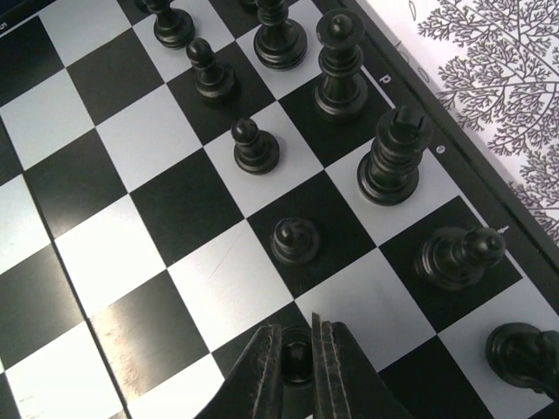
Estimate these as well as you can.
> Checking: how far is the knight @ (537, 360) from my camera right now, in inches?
Roughly 3.5 in.
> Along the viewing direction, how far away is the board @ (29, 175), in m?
Roughly 0.146 m.
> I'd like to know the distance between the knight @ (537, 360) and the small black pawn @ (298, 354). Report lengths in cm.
Roughly 6.0 cm.
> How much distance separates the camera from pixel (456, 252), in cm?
Roughly 9.4 cm.
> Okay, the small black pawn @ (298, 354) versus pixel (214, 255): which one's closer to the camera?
The small black pawn @ (298, 354).
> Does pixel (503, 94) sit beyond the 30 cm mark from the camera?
No.
